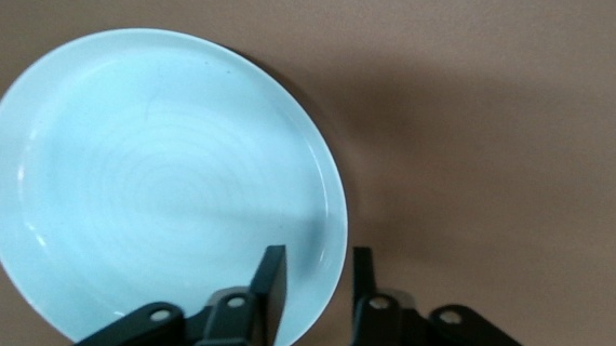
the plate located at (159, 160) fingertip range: 10.9 cm
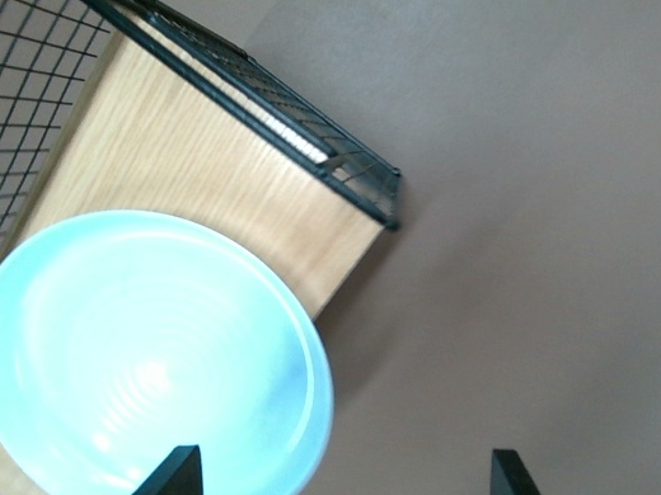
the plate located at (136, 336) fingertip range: 15.5 cm
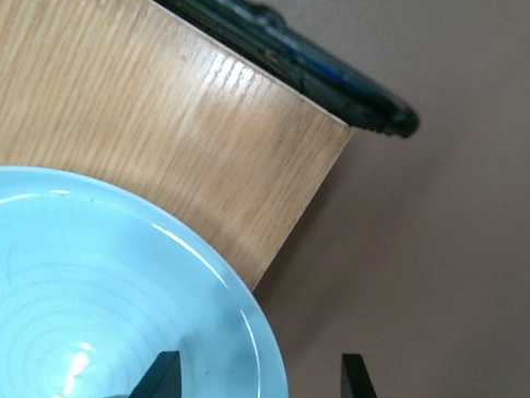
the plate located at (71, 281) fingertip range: 8.4 cm
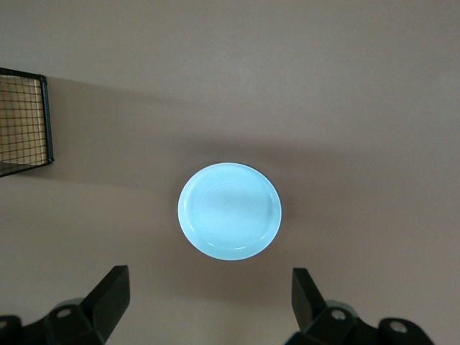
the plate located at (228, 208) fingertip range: 34.8 cm
